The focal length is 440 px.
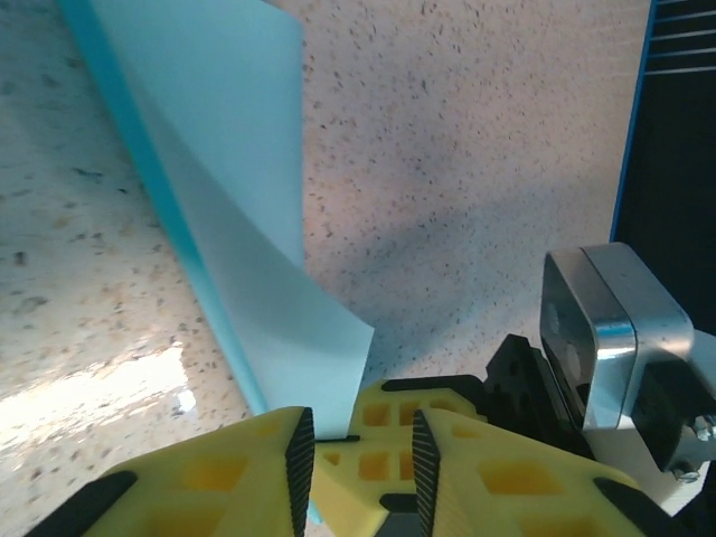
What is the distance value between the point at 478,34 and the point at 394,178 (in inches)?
3.87

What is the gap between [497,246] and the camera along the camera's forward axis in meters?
0.30

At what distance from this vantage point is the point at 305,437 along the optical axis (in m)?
0.08

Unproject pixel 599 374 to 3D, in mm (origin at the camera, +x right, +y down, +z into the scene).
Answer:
(61, 27, 109)

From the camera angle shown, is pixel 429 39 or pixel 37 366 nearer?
pixel 37 366

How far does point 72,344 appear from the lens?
0.387 ft

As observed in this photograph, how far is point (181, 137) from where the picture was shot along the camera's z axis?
0.13m

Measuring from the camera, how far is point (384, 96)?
0.615 ft

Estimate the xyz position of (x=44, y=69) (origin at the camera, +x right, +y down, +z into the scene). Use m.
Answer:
(-0.074, -0.047, 0.102)

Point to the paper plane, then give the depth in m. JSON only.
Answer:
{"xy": [225, 224], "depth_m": 0.143}

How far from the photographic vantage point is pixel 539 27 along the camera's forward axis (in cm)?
27.9

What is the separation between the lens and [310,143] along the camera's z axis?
0.537ft

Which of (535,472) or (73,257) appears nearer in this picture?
(535,472)

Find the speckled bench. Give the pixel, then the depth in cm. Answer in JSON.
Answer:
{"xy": [481, 168], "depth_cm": 26.0}

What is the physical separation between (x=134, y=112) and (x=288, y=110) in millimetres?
52

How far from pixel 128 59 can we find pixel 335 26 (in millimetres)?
78

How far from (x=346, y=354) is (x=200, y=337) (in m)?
0.05

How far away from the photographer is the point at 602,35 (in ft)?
1.20

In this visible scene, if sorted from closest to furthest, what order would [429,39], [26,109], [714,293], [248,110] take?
[26,109], [248,110], [429,39], [714,293]
